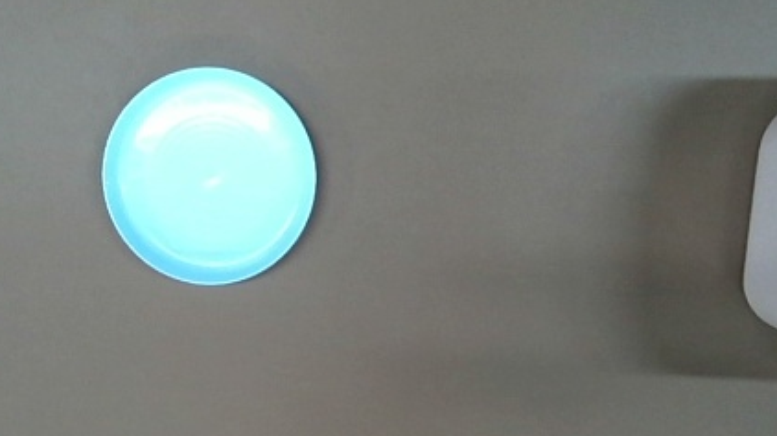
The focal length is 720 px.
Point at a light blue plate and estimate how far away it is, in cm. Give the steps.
Pixel: (212, 175)
Endpoints: (198, 69), (221, 283)
Size in the image = sqrt((221 - 198)**2 + (283 - 69)**2) = 215 px
Real size ~ 18.4 cm
Depth = focal length * real size / size in the image = 720 * 18.4 / 215 = 61.6 cm
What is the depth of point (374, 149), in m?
0.62
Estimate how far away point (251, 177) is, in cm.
62.1
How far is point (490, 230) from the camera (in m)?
0.62
